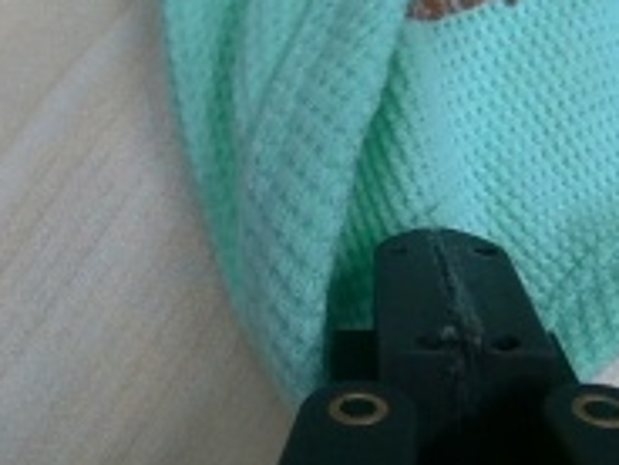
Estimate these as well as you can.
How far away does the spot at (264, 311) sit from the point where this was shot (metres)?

0.090 m

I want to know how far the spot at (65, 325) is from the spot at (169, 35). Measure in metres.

0.044 m

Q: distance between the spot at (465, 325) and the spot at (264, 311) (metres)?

0.025 m

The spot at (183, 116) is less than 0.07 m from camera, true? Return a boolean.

false

